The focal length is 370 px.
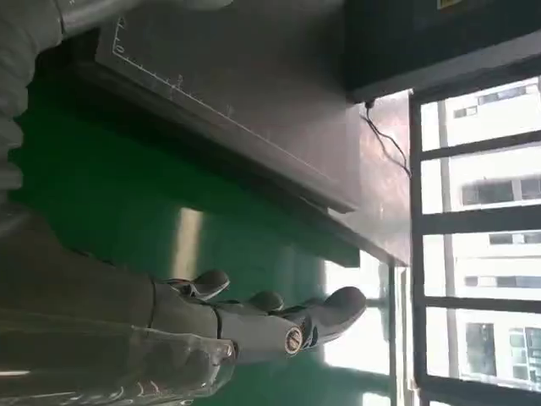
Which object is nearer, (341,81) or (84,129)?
(84,129)

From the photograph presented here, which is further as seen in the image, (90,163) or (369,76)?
(369,76)

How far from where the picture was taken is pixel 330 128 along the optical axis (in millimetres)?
446

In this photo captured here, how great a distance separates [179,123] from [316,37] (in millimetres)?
249

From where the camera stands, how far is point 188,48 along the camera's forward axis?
0.885 ft

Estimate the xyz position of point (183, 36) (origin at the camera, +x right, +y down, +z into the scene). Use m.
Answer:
(-0.064, -0.121, 0.267)

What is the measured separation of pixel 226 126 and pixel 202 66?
0.049m

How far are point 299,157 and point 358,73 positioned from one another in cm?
18.0

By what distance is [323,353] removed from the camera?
1.667 ft

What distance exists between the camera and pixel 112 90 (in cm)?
23.4

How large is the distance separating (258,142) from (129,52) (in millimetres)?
131

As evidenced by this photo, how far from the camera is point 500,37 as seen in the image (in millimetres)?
373

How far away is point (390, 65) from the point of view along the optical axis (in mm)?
451

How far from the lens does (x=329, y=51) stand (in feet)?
1.517

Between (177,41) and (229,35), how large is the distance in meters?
0.063

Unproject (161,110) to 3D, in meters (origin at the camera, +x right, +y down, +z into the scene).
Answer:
(-0.076, -0.065, 0.258)

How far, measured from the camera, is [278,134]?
355 mm

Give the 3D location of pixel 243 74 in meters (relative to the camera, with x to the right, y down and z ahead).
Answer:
(-0.024, -0.112, 0.319)

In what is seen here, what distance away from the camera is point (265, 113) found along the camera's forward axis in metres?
0.342

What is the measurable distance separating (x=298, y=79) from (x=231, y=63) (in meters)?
0.108

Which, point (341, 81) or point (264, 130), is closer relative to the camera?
point (264, 130)
